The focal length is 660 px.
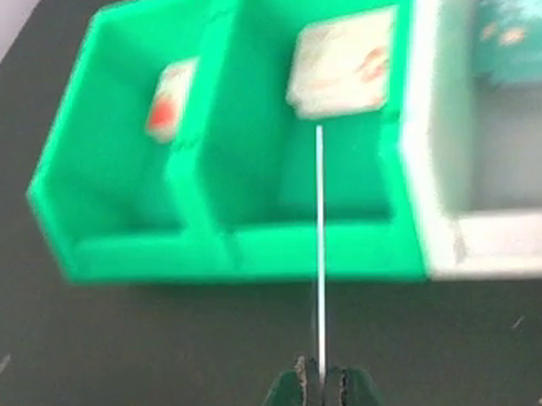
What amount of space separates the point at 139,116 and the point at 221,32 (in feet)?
0.410

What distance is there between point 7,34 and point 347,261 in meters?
0.580

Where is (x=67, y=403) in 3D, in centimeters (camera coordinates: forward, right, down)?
(42.4, -12.8, 12.7)

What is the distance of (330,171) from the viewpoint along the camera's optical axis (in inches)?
15.30

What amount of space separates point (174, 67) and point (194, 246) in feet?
0.564

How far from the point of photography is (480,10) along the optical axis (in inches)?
13.78

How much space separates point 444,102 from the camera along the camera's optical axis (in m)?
0.299

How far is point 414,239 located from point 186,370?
16.8 cm

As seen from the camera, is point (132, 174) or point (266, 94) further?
point (132, 174)

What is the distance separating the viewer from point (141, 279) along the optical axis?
39.8cm

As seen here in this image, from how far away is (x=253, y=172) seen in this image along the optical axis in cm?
37.7

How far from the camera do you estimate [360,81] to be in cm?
37.6

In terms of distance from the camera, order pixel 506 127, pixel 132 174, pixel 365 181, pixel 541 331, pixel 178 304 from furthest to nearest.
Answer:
pixel 132 174 > pixel 178 304 > pixel 365 181 > pixel 506 127 > pixel 541 331

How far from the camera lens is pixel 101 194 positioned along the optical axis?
0.440m

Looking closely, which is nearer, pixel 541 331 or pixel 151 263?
pixel 541 331

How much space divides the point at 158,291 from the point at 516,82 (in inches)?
9.85

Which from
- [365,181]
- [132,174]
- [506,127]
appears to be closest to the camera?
[506,127]

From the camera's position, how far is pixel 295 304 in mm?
366

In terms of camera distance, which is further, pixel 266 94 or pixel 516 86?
pixel 266 94

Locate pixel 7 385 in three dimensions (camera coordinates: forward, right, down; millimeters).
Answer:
(462, -180, 125)

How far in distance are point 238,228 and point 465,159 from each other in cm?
12.6

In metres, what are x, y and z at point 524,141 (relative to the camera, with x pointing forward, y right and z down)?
(0.331, 0.131, -0.032)

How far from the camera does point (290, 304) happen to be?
368 millimetres
